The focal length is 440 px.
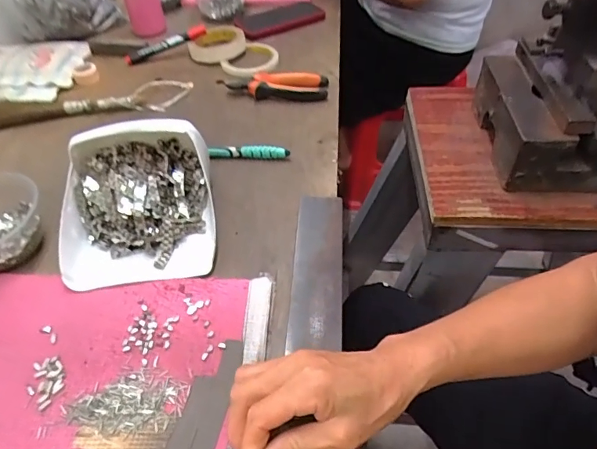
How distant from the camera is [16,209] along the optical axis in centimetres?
50.3

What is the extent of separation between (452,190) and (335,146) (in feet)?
0.529

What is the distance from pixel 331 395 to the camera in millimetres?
279

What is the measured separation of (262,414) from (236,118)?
0.458m

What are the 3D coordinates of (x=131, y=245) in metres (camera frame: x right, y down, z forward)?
(-0.173, 0.021, 0.457)

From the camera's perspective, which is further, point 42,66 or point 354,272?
point 354,272

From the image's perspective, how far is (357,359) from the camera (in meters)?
0.312

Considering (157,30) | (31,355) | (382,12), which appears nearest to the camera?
(31,355)

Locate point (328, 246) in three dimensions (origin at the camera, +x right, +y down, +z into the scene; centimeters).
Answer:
(3.1, 2.3, 46.2)

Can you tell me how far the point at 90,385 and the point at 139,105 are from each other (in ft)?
1.404

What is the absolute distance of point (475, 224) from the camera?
54.8 centimetres

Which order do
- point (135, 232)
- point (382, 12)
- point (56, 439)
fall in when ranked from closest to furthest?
point (56, 439), point (135, 232), point (382, 12)

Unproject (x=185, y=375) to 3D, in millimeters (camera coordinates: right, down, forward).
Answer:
(-94, 126, 369)

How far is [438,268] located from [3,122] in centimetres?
64.5

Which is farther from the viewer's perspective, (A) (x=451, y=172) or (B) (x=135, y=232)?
(A) (x=451, y=172)

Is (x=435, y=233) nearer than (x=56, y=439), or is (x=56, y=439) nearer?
(x=56, y=439)

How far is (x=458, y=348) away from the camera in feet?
1.074

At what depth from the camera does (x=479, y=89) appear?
65.7cm

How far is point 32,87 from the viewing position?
69.9cm

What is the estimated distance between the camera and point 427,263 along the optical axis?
0.606 m

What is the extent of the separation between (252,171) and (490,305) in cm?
31.8

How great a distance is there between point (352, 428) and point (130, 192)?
325 millimetres

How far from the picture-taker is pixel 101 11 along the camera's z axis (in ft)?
2.708
